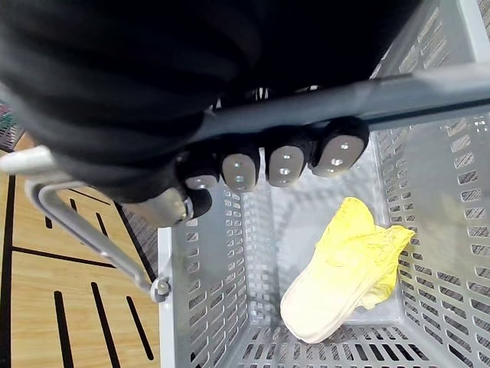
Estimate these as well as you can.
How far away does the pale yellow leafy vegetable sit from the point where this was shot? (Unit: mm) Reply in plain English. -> From the viewpoint of this photo, the pale yellow leafy vegetable is 279 millimetres away.
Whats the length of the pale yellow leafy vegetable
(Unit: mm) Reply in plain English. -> The real-world length of the pale yellow leafy vegetable comes to approximately 167 millimetres.
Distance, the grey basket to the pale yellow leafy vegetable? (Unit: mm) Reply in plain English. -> The 3D distance between the grey basket and the pale yellow leafy vegetable comes to 149 millimetres.
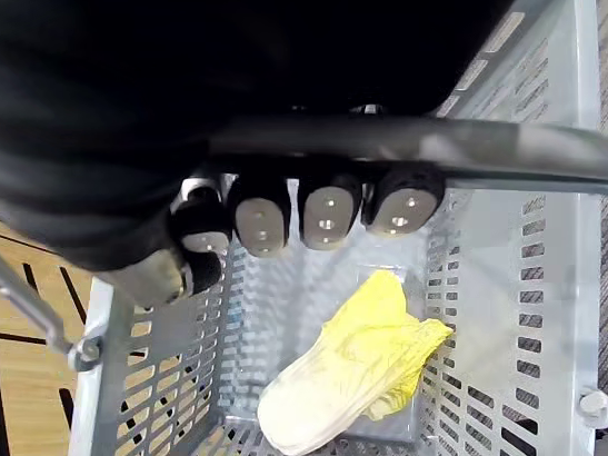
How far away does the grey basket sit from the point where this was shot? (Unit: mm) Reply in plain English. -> From the viewpoint of this photo, the grey basket is 165 millimetres away.
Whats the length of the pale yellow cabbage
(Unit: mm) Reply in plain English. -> The real-world length of the pale yellow cabbage comes to approximately 166 millimetres.
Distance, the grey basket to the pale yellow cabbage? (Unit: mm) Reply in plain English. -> The 3D distance between the grey basket and the pale yellow cabbage comes to 185 millimetres.
